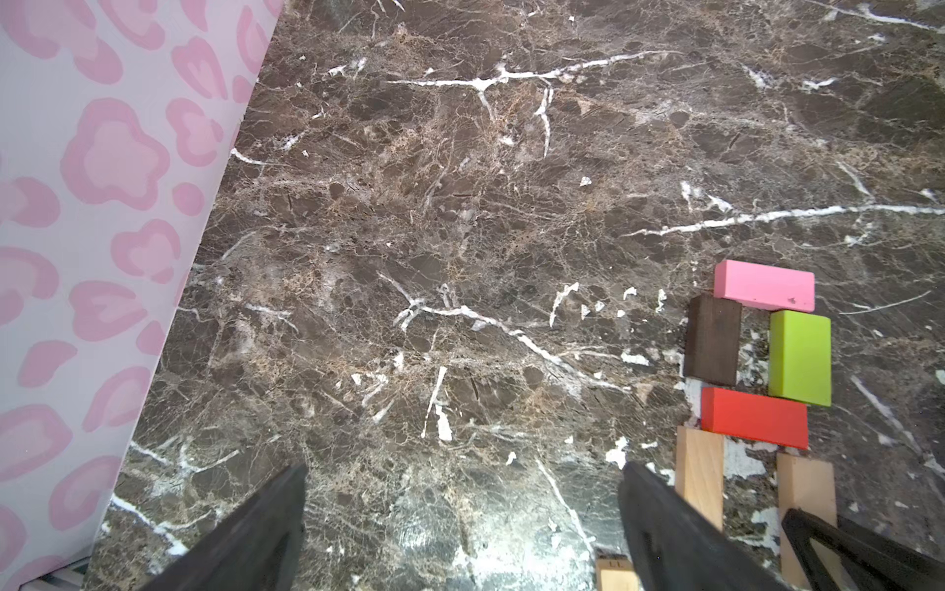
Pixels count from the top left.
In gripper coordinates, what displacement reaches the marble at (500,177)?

The fingertips will meet the marble at (500,177) after a gripper-frame move of 3.6 cm right, 3.9 cm up and 26.3 cm forward.

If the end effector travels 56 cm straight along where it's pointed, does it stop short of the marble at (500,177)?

no

